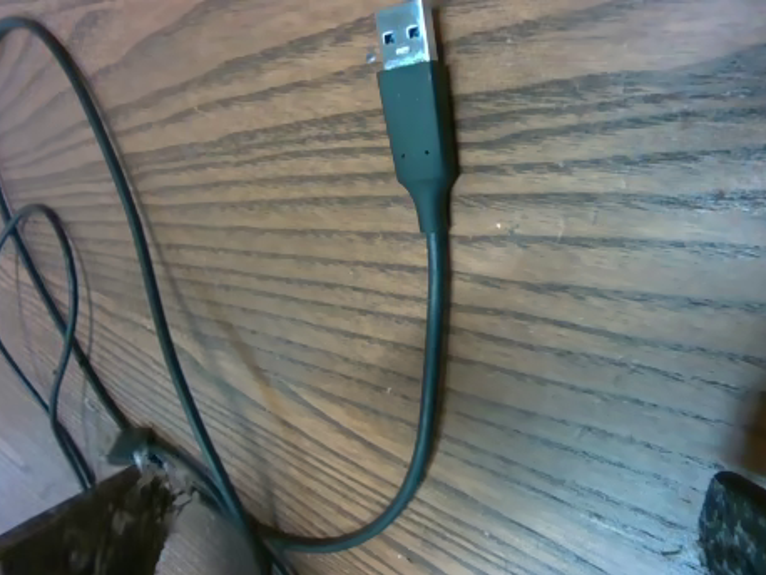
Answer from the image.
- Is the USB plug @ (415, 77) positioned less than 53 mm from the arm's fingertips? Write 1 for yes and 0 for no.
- 0
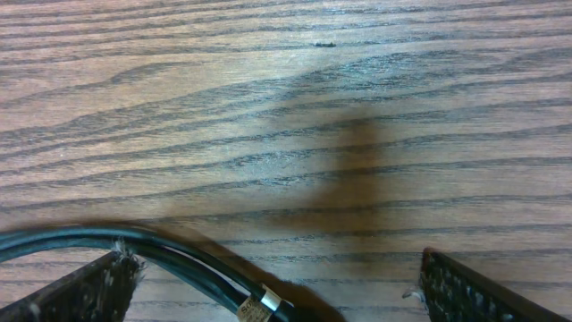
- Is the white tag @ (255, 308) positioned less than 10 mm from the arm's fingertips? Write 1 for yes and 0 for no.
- 0
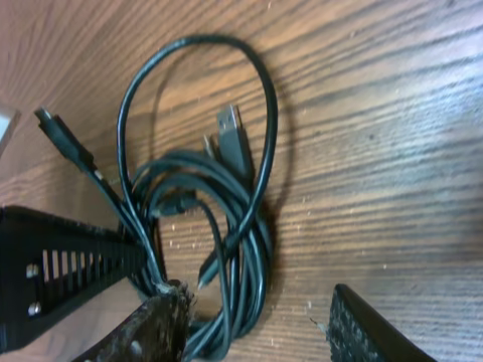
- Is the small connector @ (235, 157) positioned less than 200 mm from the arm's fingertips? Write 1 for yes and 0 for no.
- 1
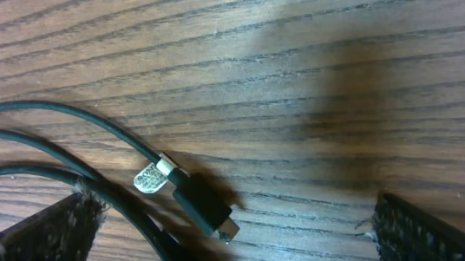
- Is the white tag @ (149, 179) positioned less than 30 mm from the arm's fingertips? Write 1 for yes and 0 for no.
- 0
